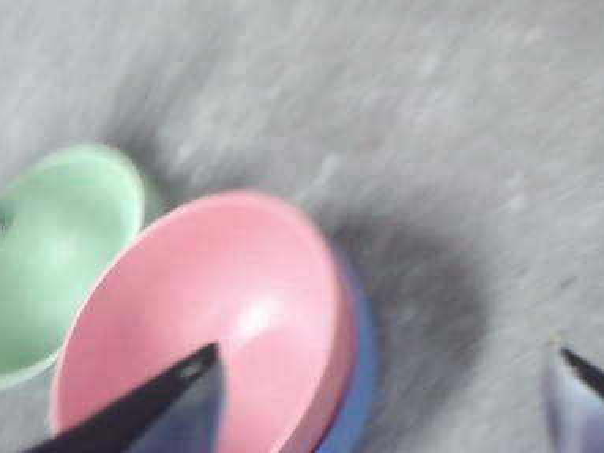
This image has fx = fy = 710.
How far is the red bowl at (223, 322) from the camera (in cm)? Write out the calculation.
True size ≈ 15.1 cm
Edges: (106, 272), (353, 446)
Apparent size = √((353 - 106)² + (446 - 272)²) = 302 px
Depth = focal length × true size / apparent size = 710 × 15.1 / 302 = 35.5 cm
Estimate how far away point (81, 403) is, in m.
0.33
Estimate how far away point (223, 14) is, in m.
0.56
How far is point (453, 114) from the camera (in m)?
0.43
